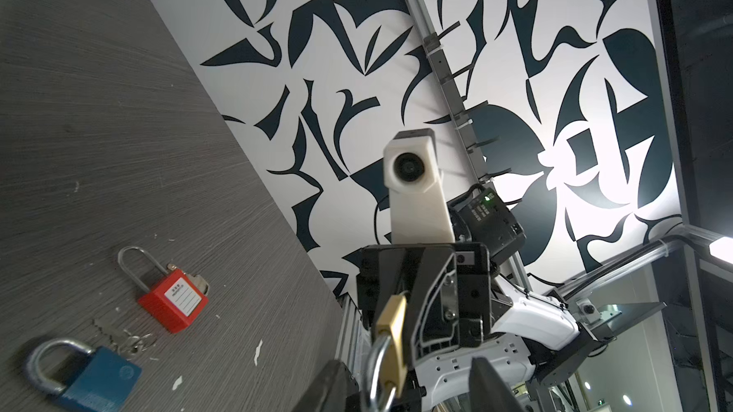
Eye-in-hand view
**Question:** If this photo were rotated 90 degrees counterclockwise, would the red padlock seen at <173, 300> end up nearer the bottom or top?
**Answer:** bottom

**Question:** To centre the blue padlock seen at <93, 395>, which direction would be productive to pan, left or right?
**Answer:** left

